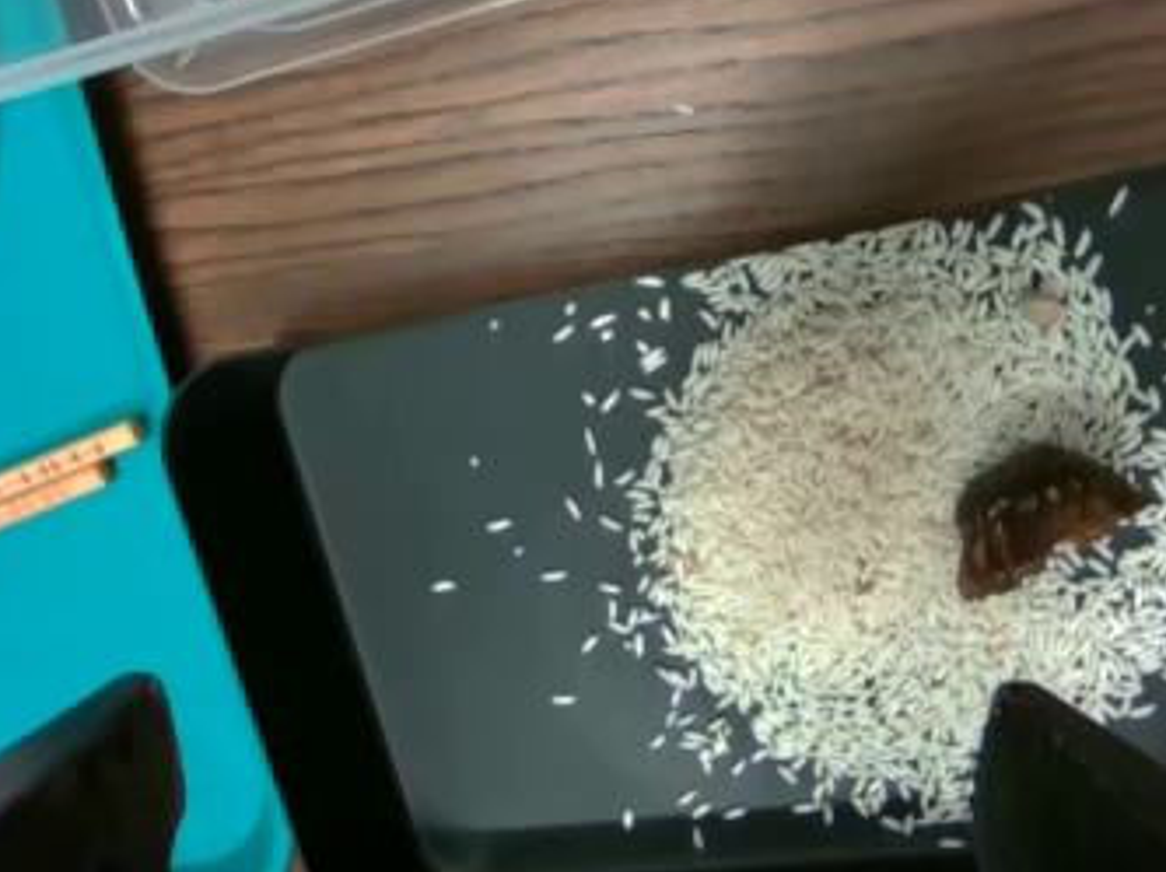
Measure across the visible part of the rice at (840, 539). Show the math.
Physical size ≈ 12.9 cm
Edge pixels: (669, 623), (1147, 390)
Size in the image = √((1147 − 669)² + (623 − 390)²) = 532 px
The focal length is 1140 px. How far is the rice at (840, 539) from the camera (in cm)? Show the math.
Distance from the camera = focal length × physical size / size in the image = 1140 × 12.9 / 532 = 27.6 cm
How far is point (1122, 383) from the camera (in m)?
0.259
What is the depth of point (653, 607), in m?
0.297
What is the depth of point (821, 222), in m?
0.267
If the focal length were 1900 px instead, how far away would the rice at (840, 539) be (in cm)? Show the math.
Distance from the camera = focal length × physical size / size in the image = 1900 × 12.9 / 532 = 46.1 cm
